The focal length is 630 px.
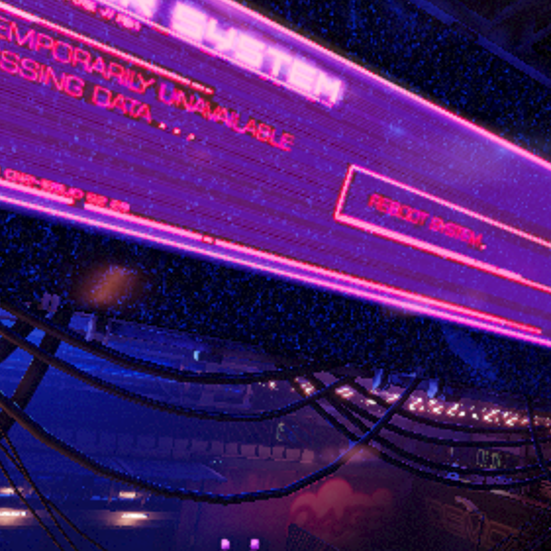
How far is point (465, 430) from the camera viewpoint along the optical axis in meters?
11.3

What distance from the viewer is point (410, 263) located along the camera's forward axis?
859 cm

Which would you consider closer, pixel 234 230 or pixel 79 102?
pixel 79 102

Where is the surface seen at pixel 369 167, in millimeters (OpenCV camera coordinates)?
(1221, -1279, 8057)

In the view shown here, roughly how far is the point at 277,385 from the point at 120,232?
28563mm

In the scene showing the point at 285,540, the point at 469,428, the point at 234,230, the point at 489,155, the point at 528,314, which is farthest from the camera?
the point at 285,540

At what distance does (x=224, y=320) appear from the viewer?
785 cm

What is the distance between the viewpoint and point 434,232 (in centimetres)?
861

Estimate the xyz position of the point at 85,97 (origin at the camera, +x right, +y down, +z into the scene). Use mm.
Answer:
(-1739, -1619, 6850)

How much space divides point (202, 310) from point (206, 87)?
241cm

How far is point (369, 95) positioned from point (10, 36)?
12.0ft

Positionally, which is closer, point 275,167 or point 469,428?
point 275,167

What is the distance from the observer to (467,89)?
27.2 ft

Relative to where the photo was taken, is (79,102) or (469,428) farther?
(469,428)

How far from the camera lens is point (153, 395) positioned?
94.7ft

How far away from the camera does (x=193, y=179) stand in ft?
24.1

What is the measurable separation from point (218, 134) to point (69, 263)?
2087 millimetres

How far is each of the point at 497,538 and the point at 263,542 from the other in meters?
12.1

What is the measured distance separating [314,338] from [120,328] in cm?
238

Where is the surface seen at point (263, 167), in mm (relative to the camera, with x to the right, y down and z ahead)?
(-66, -1155, 7600)

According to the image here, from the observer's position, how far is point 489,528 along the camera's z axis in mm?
29545

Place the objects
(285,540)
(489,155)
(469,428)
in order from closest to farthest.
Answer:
(489,155), (469,428), (285,540)

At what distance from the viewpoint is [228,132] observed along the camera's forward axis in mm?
7381
